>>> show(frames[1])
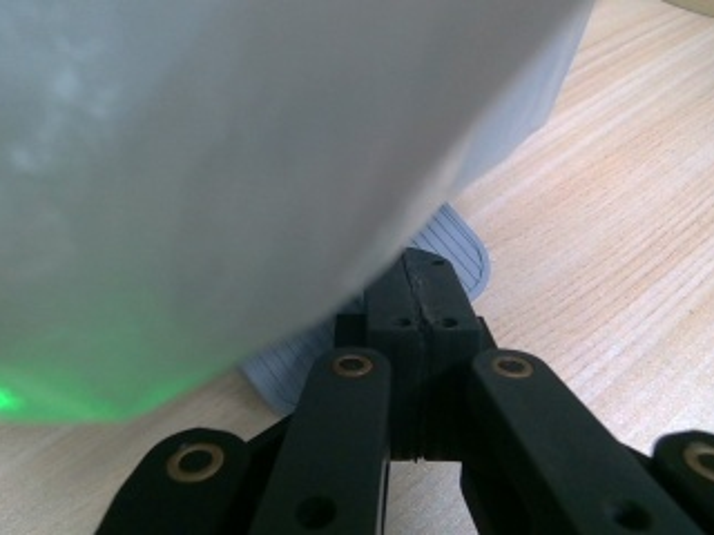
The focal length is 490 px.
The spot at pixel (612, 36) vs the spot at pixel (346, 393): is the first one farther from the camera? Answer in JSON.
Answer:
{"answer": true}
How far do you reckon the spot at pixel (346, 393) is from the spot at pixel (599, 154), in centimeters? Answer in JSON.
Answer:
{"answer_cm": 14.7}
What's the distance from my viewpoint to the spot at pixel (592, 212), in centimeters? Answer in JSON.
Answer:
{"answer_cm": 15.4}
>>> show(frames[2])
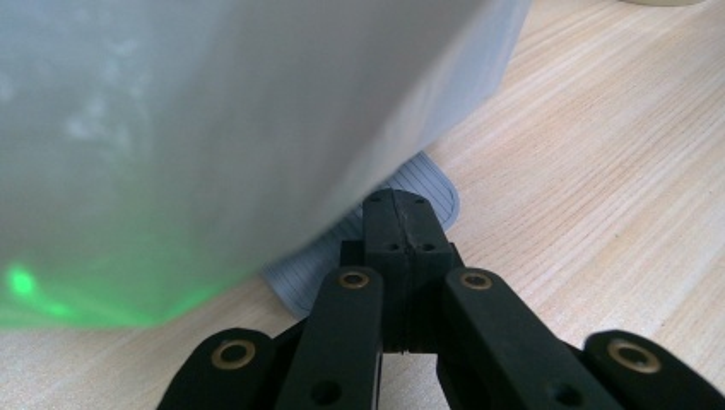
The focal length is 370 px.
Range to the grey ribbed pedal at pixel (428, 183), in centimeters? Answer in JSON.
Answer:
{"answer_cm": 12.4}
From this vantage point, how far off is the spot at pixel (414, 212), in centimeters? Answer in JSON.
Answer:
{"answer_cm": 9.6}
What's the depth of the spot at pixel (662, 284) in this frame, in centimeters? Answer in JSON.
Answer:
{"answer_cm": 12.7}
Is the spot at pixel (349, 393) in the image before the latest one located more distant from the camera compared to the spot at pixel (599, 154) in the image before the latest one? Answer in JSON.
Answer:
{"answer": false}
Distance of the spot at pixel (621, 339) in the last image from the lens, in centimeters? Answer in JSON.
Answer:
{"answer_cm": 5.8}
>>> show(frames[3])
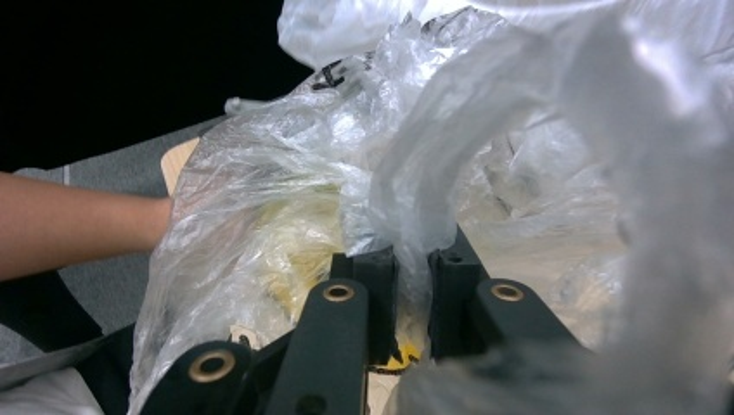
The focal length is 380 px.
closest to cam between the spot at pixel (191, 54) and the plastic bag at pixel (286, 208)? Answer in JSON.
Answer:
{"answer": "plastic bag at pixel (286, 208)"}
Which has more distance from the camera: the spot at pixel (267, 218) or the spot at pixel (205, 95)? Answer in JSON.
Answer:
{"answer": "spot at pixel (205, 95)"}
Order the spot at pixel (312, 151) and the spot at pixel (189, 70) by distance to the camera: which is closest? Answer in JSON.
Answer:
{"answer": "spot at pixel (312, 151)"}
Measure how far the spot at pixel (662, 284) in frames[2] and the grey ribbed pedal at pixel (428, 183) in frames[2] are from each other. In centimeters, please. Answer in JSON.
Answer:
{"answer_cm": 8.9}
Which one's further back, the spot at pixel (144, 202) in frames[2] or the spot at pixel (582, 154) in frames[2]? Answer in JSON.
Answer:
{"answer": "spot at pixel (582, 154) in frames[2]"}
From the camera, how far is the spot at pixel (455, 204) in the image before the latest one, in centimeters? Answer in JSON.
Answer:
{"answer_cm": 12.7}
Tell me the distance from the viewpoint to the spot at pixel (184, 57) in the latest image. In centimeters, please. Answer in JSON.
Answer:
{"answer_cm": 104.1}
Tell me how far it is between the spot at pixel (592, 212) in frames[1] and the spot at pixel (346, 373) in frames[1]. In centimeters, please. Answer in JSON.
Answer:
{"answer_cm": 11.8}
